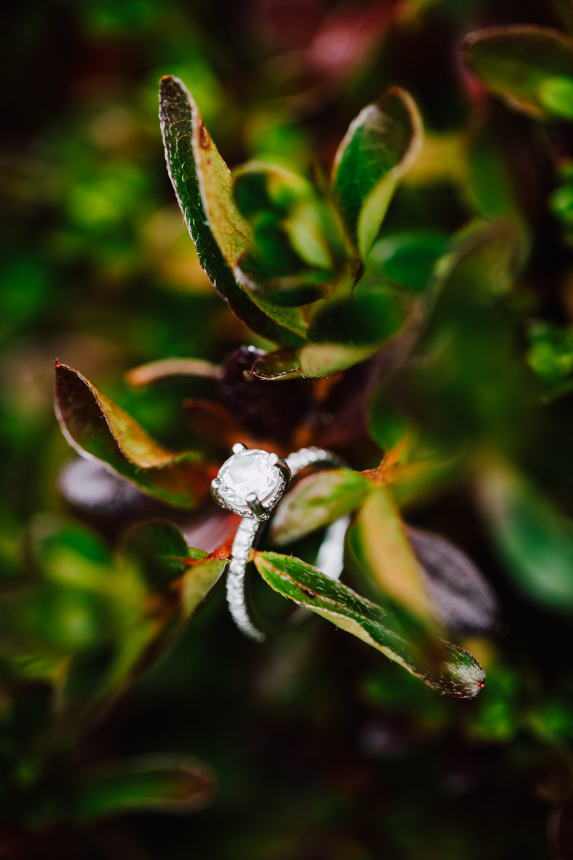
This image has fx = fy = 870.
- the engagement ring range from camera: 8.2 cm.
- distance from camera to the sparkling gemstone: 8.3 cm.
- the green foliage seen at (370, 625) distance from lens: 7.8 cm.
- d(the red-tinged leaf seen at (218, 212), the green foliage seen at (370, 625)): 3.9 cm.
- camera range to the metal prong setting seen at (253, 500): 8.1 cm.
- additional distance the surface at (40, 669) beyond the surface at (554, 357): 2.4 cm.
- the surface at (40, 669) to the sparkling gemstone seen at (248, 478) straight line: 5.4 cm.
